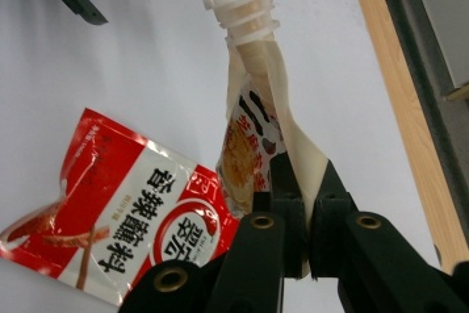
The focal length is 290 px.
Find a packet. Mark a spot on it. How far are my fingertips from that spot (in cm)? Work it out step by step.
Where the fingertips would meet: pixel (295, 174), depth ≈ 11.2 cm
Packet: pixel (138, 215), depth ≈ 29.0 cm
Forward = object depth − fingertip depth = 29.0 − 11.2 = 17.8 cm
Right of the fingertips ≈ -14.5 cm
Down from the fingertips ≈ 5.2 cm
Total distance = √(forward² + right² + down²) = √(17.8² + (-14.5)² + 5.2²) = 23.5 cm
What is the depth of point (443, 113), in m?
1.399
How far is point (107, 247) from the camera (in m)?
0.268
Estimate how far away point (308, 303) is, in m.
0.327
